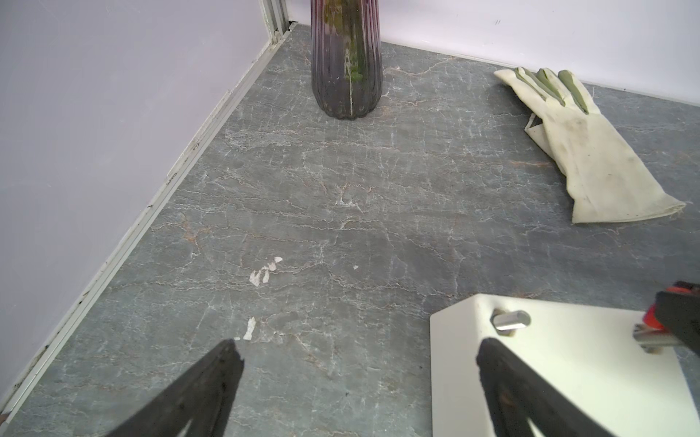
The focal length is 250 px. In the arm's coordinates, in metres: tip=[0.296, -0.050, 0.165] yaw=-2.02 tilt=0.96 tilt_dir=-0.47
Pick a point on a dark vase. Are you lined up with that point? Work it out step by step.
Dark vase: pixel (346, 50)
Spot straight below the gripper: (348, 356)
Gap right in the image ≈ -0.004 m
Gap up in the image ≈ 0.309 m
Image right, in the arm's axes = (cos(yaw), sin(yaw)) = (cos(-2.02), sin(-2.02)) = (-0.434, -0.901)
Image up, in the arm's axes = (-sin(yaw), cos(yaw)) = (0.901, -0.434)
Move = gap right × image right + gap up × image up = -0.004 × (-0.434, -0.901) + 0.309 × (0.901, -0.434) = (0.280, -0.131) m
Target = tip + move = (0.296, -0.050) + (0.280, -0.131) = (0.576, -0.181) m
Length of the move = √(0.280² + (-0.131)²) = 0.309 m
Lined up (within 0.02 m)? 0.309 ≥ 0.02, so no
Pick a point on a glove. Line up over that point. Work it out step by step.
Glove: pixel (613, 188)
Spot straight below the gripper: (348, 356)
Gap right in the image ≈ 0.326 m
Gap up in the image ≈ 0.167 m
Image right, in the arm's axes = (cos(yaw), sin(yaw)) = (cos(-2.02), sin(-2.02)) = (-0.434, -0.901)
Image up, in the arm's axes = (-sin(yaw), cos(yaw)) = (0.901, -0.434)
Move = gap right × image right + gap up × image up = 0.326 × (-0.434, -0.901) + 0.167 × (0.901, -0.434) = (0.009, -0.366) m
Target = tip + move = (0.296, -0.050) + (0.009, -0.366) = (0.305, -0.416) m
Length of the move = √(0.009² + (-0.366)²) = 0.366 m
Lined up before moving (within 0.02 m)? 0.366 ≥ 0.02, so no
